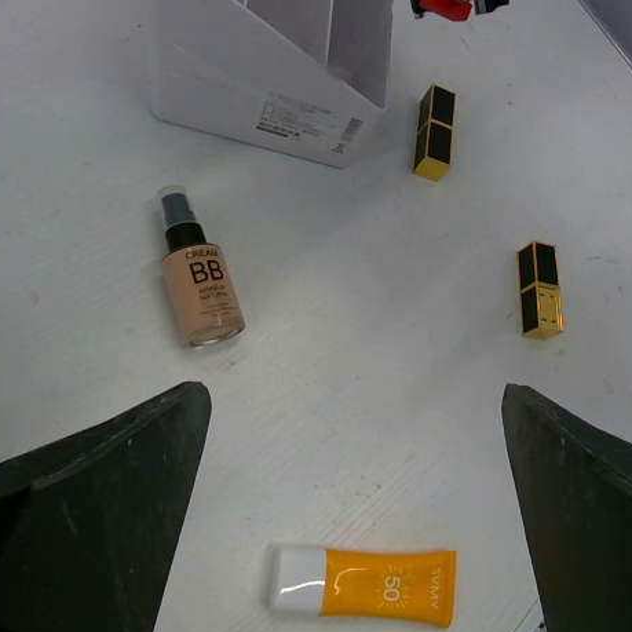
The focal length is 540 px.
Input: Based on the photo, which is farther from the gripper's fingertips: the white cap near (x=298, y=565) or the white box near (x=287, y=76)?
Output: white box
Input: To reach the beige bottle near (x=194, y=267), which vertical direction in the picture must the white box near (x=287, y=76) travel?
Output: down
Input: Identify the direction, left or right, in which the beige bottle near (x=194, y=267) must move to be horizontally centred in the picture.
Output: right
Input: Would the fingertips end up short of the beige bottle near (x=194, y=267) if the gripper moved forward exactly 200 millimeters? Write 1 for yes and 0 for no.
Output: 0
